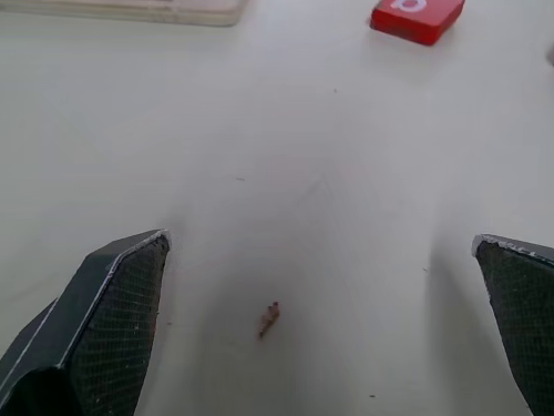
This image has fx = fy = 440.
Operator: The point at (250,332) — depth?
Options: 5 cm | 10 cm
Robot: 10 cm
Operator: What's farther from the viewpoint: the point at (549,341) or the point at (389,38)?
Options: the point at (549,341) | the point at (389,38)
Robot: the point at (389,38)
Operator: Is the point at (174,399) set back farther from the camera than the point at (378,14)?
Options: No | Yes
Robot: No
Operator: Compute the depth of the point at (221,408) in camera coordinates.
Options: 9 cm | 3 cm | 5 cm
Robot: 9 cm
